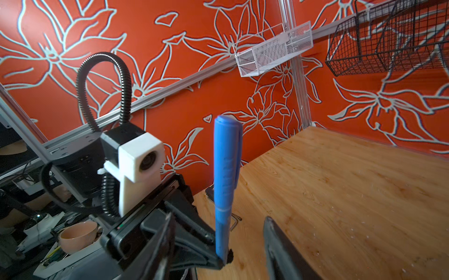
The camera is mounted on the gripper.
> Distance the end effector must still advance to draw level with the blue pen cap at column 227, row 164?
1 cm
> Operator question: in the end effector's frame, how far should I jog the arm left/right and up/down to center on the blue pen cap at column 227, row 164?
right by 1 cm, then up by 4 cm
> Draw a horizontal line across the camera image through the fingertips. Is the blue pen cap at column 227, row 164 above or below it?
above
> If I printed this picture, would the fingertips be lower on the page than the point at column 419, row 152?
yes
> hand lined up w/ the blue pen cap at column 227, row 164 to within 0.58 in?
no
